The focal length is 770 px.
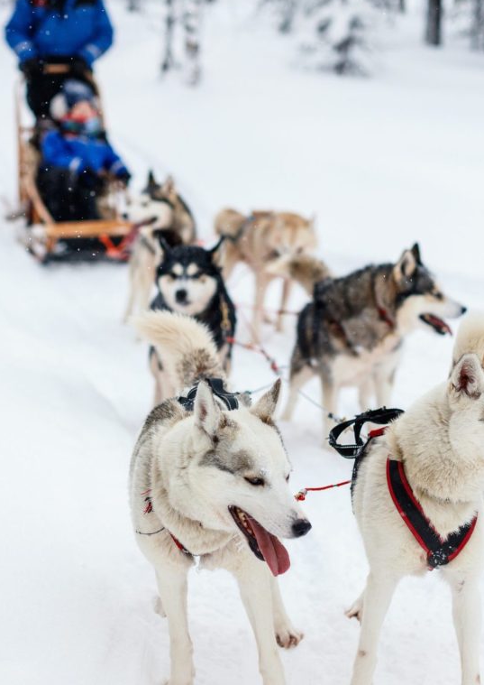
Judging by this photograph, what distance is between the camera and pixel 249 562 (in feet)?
6.95

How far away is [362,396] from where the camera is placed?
14.6 ft

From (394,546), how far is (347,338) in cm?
199

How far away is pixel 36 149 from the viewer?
7276 millimetres

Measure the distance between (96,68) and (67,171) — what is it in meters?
13.3

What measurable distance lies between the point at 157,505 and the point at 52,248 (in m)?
5.04

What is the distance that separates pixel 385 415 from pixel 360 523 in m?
0.43

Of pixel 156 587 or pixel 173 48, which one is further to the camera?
pixel 173 48

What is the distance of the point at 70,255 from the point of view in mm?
6842

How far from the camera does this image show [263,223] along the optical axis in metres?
5.88

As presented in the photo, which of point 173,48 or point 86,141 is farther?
point 173,48

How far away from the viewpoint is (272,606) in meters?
2.40

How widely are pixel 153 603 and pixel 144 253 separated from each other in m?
3.53

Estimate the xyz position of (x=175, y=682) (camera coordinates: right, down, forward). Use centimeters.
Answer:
(-20, 101, 230)

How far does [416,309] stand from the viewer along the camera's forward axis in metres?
3.89

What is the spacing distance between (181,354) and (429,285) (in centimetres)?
167

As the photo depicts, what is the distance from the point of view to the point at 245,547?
82.9 inches

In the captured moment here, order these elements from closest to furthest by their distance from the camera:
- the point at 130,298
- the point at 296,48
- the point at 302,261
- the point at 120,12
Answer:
1. the point at 302,261
2. the point at 130,298
3. the point at 296,48
4. the point at 120,12

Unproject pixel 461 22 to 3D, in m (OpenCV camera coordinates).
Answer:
(6.06, -8.81, 21.00)

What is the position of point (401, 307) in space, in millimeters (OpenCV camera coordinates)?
(815, -179, 3906)

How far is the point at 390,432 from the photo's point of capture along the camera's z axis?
224 centimetres

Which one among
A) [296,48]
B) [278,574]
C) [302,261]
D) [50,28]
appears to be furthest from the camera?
[296,48]

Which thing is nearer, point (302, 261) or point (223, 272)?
point (302, 261)
